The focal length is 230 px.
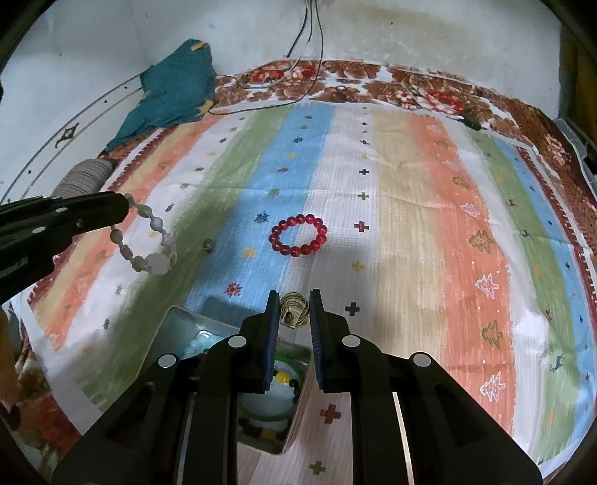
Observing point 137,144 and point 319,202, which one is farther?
point 137,144

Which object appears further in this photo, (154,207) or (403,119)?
(403,119)

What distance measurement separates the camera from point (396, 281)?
0.249m

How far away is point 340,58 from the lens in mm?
684

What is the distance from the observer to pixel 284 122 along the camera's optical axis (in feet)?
1.706

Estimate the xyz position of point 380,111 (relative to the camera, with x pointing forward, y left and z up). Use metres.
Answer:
(0.530, -0.227, 0.366)

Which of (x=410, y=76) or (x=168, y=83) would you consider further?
(x=168, y=83)

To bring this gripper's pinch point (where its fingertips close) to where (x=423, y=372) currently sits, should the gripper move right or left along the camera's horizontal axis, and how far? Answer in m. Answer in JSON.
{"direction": "right", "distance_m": 0.040}

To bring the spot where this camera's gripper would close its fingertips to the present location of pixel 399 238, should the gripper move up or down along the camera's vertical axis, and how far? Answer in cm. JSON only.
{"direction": "up", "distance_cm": 4.4}

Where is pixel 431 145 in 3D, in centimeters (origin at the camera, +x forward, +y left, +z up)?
(41.3, -29.4, 21.7)

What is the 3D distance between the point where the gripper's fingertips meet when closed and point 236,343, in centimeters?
5.8

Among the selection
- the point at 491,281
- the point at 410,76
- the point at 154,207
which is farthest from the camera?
the point at 410,76

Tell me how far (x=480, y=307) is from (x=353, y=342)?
249 millimetres

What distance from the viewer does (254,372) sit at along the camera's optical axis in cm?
6.8

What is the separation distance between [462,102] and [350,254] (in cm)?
74.3

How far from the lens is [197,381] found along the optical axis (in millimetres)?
63

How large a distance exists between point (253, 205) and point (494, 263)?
379 millimetres

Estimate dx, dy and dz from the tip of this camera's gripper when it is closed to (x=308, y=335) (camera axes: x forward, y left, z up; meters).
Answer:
(0.098, -0.010, -0.060)

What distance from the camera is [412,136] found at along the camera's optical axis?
0.440 meters

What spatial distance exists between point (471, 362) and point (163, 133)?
95.3 cm

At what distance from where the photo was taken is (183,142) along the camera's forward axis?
0.540 meters

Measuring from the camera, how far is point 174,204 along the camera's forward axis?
37.6 cm

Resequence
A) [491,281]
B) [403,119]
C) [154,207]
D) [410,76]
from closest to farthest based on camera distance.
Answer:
[491,281], [154,207], [403,119], [410,76]

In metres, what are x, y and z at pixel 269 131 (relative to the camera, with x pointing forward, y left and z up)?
(0.500, 0.068, 0.269)

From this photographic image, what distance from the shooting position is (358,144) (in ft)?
1.401

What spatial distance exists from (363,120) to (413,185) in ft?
0.881

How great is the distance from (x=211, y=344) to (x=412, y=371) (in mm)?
218
